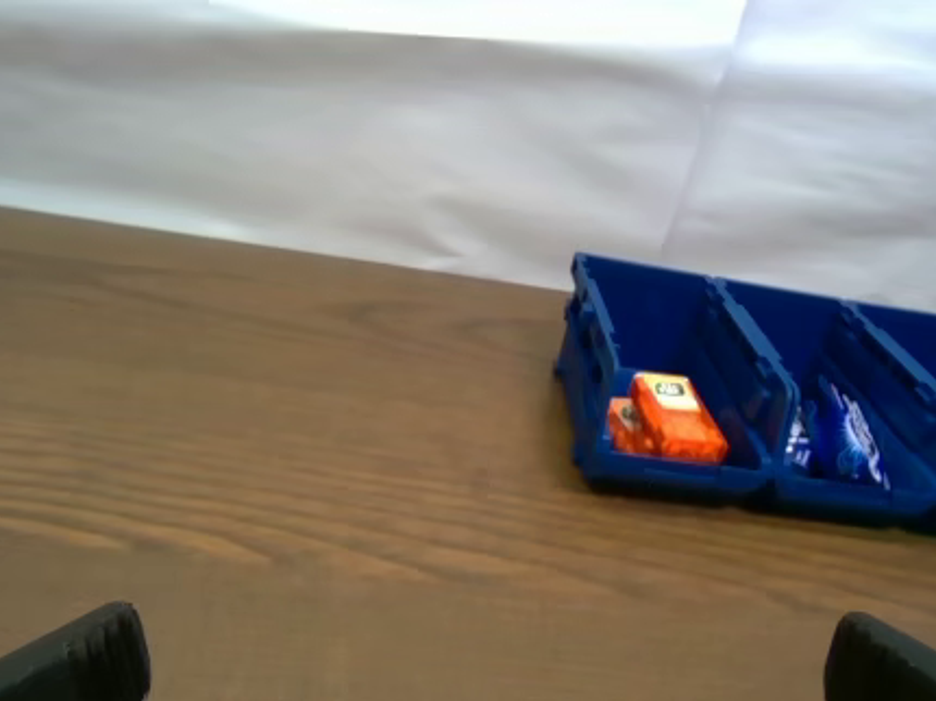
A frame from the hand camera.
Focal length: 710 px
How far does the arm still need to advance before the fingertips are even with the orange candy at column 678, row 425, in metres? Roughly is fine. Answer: It's 0.27m.
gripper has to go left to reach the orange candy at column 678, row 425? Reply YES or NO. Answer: NO
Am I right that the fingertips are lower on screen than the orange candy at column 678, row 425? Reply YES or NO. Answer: YES.
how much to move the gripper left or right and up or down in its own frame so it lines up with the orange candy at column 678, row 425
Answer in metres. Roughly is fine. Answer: Move 0.09m to the right and 0.11m down.
